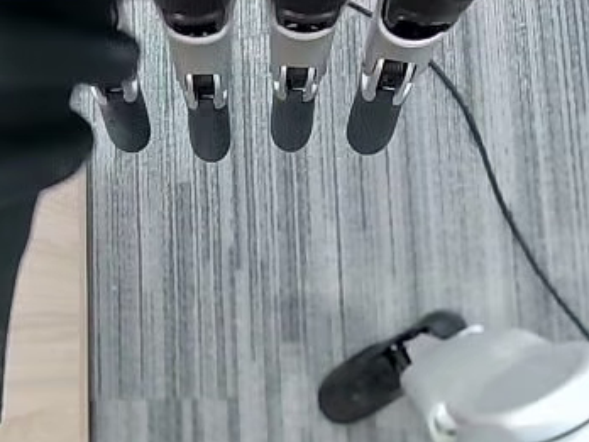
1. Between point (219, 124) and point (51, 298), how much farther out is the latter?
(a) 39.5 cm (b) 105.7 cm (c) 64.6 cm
a
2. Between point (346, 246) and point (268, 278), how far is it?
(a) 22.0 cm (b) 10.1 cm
b
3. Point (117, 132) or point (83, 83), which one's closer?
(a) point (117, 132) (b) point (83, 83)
b
